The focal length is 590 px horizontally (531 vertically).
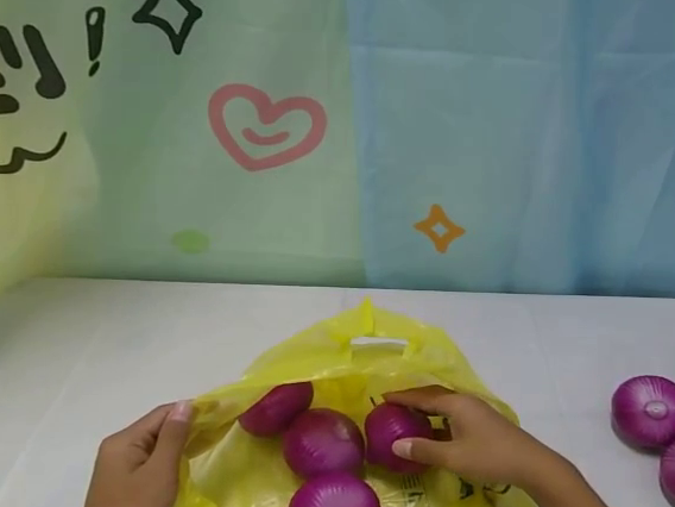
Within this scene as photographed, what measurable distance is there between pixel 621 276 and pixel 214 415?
0.56 m

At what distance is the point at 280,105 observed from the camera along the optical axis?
0.64 metres

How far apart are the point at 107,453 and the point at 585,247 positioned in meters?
0.57

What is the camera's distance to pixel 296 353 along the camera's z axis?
49.9cm

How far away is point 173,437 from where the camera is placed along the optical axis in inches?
17.86

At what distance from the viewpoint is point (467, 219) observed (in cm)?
68.5

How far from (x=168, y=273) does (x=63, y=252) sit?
12.0 cm

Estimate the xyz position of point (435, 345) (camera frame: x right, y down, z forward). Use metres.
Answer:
(0.082, 0.085, 0.482)

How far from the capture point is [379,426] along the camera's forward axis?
51.8cm

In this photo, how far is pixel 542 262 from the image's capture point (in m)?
0.73

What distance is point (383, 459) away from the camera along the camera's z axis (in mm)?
499

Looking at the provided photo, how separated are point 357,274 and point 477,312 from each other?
0.17m

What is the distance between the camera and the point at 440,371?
46.6cm

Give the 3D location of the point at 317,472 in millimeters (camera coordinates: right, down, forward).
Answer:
(-16, 202, 496)

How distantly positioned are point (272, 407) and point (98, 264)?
1.163 feet

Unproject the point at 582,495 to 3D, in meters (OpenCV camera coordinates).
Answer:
(0.175, 0.193, 0.401)

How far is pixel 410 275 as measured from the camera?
0.77 meters
